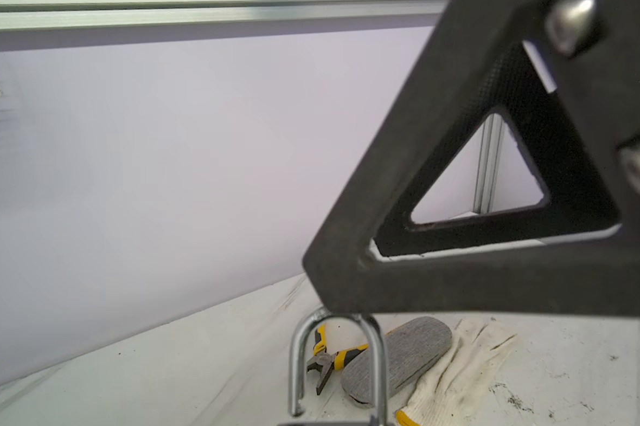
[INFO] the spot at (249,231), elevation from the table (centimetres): 9.0
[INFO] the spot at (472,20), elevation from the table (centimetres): 34.9
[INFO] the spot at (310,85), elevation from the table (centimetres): 28.5
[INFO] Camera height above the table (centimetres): 34.9
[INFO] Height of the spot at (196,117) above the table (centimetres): 26.4
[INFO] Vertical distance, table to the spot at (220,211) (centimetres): 13.3
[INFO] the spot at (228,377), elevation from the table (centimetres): 0.0
